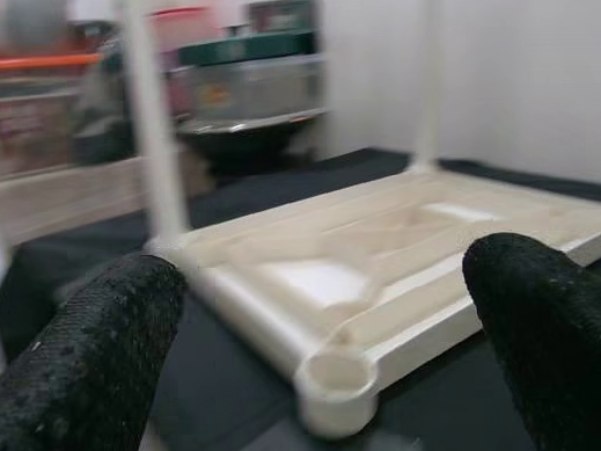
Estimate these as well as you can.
Out of the spot at (58, 387) and the spot at (475, 245), closest to the camera is the spot at (58, 387).
The depth gap between the spot at (125, 2) and the farther spot at (57, 117) is 678 mm.
The spot at (559, 326) lies at roughly 72 mm from the camera.
The spot at (352, 319) appears at a camera distance of 384 mm.
The vector from the spot at (475, 245) to the spot at (125, 2) has a length of 457 mm.
The distance between the lens and the spot at (411, 428) is 322 mm.
The distance of the spot at (559, 326) from the spot at (352, 319) is about 318 mm.
